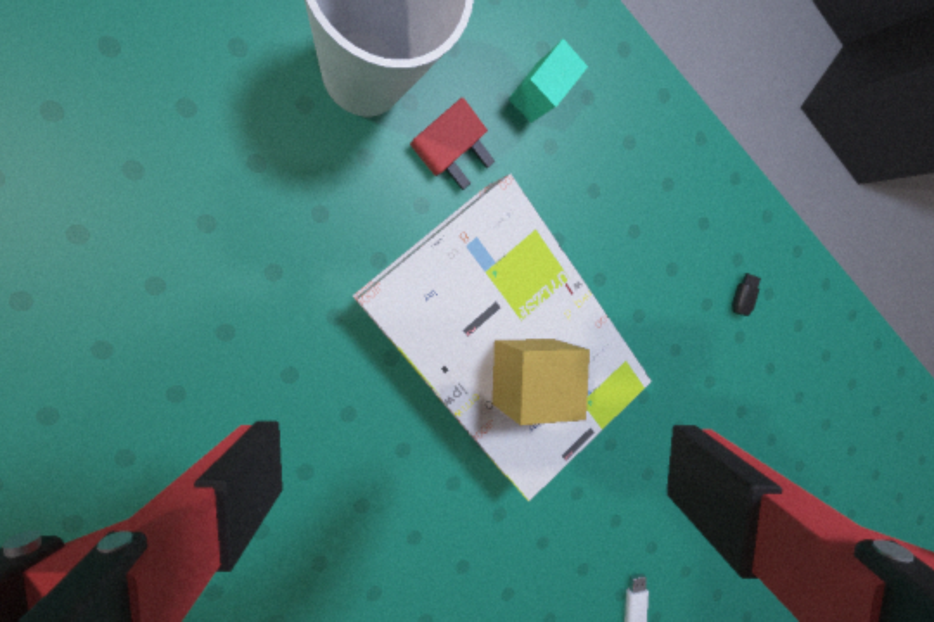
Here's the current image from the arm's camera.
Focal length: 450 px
Q1. How far is the cup from the fingertips, broken down into sideways, up-down and forward-back?
(A) 0.042 metres right, 0.179 metres up and 0.169 metres forward (B) 0.042 metres left, 0.179 metres up and 0.169 metres forward (C) 0.042 metres right, 0.179 metres down and 0.169 metres forward (D) 0.042 metres left, 0.179 metres down and 0.169 metres forward
A1. B

Q2. How far to the left or right of where the gripper is pointing is the plug at (637, 600)?
(A) 0.147 metres left (B) 0.147 metres right
A2. B

Q3. Which vertical adjustment, up or down in the camera picture, aims the jaws straight at the surface at (213, 135)?
(A) down (B) up
A3. B

Q4. would 0.3 metres of forward travel leave the gripper short of the book
(A) Yes (B) No
A4. B

Q5. Fingertips: closer than 0.36 metres to the block at (549, 82)?
(A) No (B) Yes
A5. B

